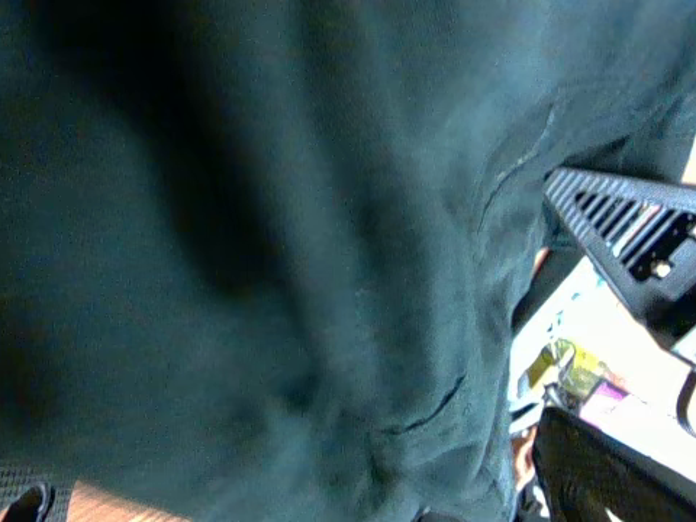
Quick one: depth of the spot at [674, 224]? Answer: 0.212 metres
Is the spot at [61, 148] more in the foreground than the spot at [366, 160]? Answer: yes
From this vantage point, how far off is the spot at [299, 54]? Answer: 0.082 metres
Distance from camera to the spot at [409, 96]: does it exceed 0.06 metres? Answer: yes
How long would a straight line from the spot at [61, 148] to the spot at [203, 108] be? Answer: 0.022 metres
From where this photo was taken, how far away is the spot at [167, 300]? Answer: 0.090 metres
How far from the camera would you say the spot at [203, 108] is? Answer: 0.074 metres
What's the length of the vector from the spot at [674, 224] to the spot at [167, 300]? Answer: 0.215 metres
